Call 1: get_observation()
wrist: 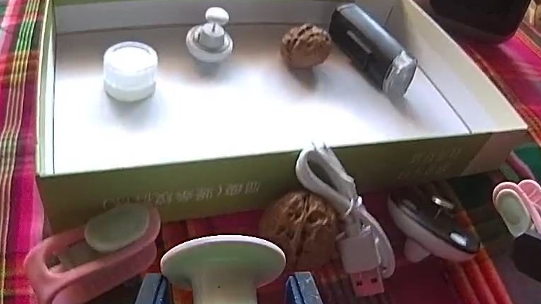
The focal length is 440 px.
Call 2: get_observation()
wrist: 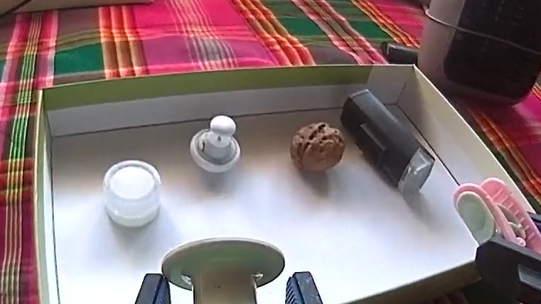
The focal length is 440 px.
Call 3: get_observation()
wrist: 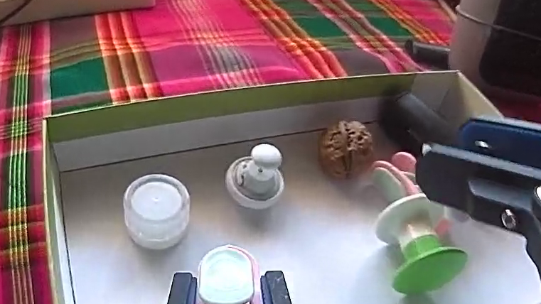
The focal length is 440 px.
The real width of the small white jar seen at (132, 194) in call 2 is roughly 2.6 cm.
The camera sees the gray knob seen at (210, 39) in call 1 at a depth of 22.7 cm.
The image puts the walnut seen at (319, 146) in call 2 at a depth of 22.4 cm.
